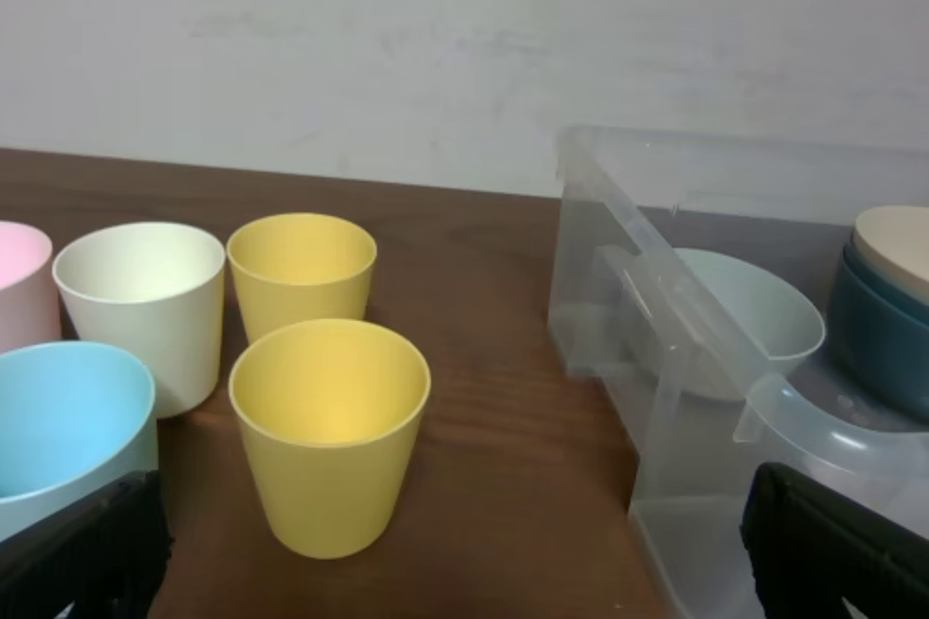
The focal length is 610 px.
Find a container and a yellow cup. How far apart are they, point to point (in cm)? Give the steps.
Container: pixel (758, 200), depth: about 40.2 cm
Yellow cup: pixel (331, 379), depth: about 27.3 cm
Difference in the image plane: about 27.8 cm
Depth difference = 40.2 - 27.3 = 12.9 cm
Straight-line distance = sqrt(difference in the image plane^2 + depth difference^2) = sqrt(27.8^2 + 12.9^2) = 30.6 cm
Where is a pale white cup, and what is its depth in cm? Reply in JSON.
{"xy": [138, 271], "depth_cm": 32.5}
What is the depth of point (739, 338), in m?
0.198
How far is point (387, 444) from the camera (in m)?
0.221
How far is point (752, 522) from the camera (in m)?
0.094
